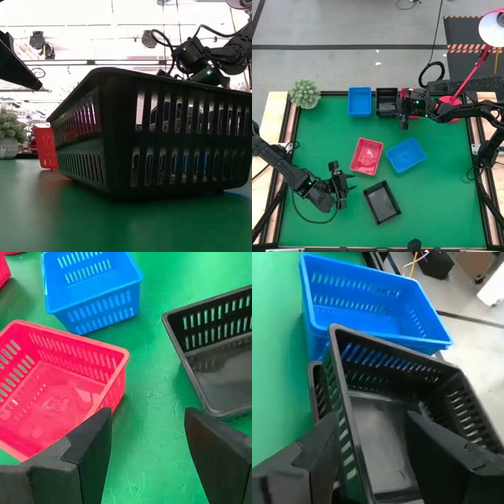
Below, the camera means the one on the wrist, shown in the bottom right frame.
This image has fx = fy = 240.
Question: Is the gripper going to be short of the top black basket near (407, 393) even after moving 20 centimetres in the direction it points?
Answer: no

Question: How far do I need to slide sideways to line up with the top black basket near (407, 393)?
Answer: Around 2 inches right.

